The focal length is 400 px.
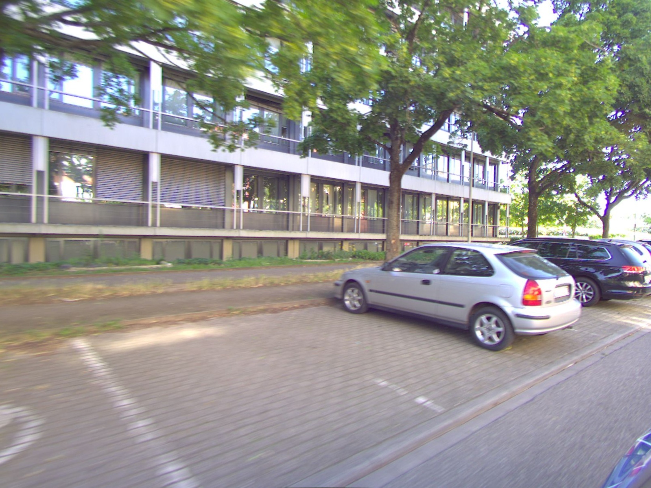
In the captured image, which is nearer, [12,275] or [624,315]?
[624,315]

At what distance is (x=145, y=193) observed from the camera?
55.8ft

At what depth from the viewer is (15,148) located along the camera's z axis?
1419cm

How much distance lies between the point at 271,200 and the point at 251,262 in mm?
9807

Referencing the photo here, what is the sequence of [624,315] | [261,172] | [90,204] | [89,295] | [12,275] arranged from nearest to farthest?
[89,295]
[624,315]
[12,275]
[90,204]
[261,172]

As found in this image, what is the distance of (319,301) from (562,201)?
35.8m

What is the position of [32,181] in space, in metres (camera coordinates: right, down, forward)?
(-9.84, -2.01, 13.59)

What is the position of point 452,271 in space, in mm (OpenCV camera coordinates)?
(1862, 393, 5938)

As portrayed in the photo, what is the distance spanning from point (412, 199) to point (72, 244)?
2098 centimetres

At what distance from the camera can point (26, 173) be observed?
47.3 feet

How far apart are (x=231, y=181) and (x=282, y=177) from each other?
122 inches

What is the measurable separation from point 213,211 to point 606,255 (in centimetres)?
1548

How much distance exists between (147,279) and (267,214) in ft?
37.4

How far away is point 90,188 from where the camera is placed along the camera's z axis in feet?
51.8

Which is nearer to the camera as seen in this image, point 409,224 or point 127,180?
point 127,180

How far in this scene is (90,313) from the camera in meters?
6.04

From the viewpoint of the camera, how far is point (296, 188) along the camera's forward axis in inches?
865

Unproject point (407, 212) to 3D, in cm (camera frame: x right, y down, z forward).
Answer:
(583, -218, 2850)

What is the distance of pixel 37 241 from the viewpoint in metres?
14.6

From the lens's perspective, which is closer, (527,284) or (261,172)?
(527,284)

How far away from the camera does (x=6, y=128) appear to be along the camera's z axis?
42.9ft

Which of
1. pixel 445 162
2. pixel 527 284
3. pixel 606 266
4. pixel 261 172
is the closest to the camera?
pixel 527 284

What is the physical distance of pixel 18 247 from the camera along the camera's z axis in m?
14.4
